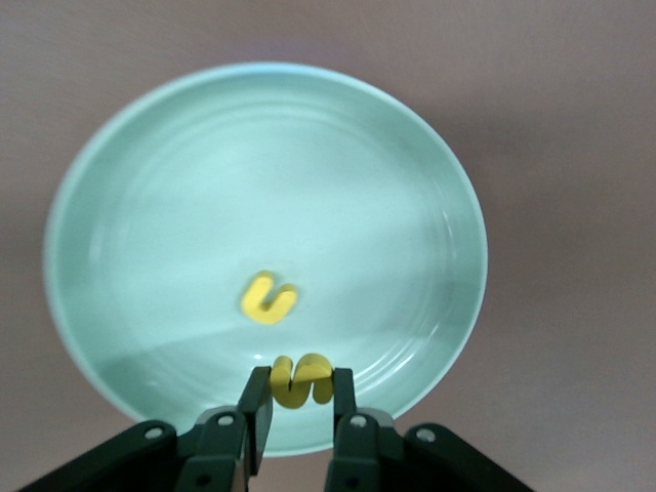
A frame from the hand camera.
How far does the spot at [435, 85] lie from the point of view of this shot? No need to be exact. ~18 cm.
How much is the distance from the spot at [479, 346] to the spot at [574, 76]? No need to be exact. ~15 cm.
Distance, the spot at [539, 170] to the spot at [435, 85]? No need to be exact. ~7 cm.
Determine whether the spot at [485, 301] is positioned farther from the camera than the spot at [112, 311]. Yep.
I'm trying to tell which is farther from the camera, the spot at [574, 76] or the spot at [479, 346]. The spot at [479, 346].
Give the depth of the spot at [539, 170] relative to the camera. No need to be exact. ~20 cm.
